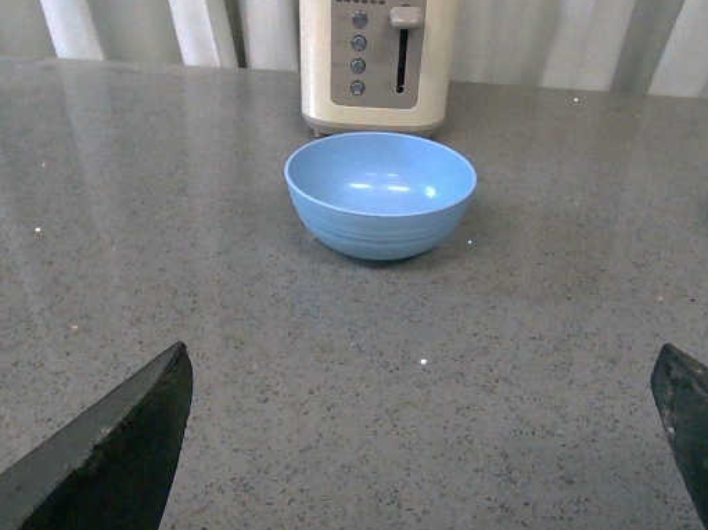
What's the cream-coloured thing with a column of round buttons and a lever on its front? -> A toaster
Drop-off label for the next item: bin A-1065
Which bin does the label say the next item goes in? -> The next item goes in bin A-1065.
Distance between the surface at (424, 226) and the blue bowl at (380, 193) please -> 11.3 centimetres
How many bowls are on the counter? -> One
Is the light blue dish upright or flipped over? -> Upright
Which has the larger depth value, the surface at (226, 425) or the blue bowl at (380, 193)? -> the blue bowl at (380, 193)
